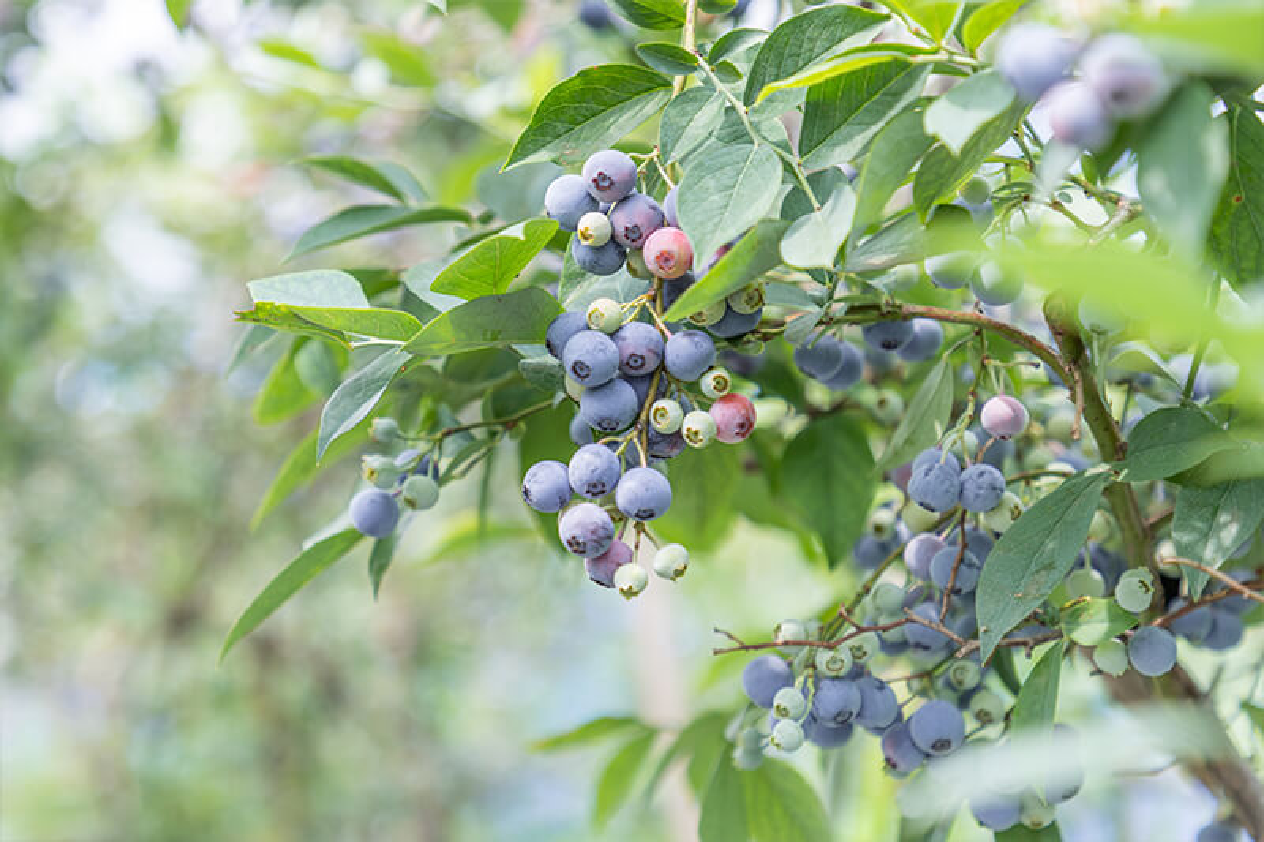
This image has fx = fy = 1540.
- What is the length of the cluster of blueberries located at 1094,84 at its widest or tallest, whichever is longer, in mm? Digits only.
= 31
- Judging by the image, how wide do you think the blueberry located at 1124,76 is, in mm? Digits only.
= 16
- What would the green leaf located at 1034,556 measure tip to tip, in mm? Digits only.
= 52
- Between the green leaf located at 1034,556 and the blueberry located at 1124,76, which is at greater depth?
= green leaf
- Please identify which of the dark green leaf located at 372,223 and the cluster of blueberries located at 1094,84 is nearest the camera.
= cluster of blueberries
- how far the green leaf located at 1034,556 from the cluster of blueberries located at 1094,84
Answer in mm. Digits only.
= 136
- Length of the dark green leaf located at 372,223, in mm? Digits only.
= 55
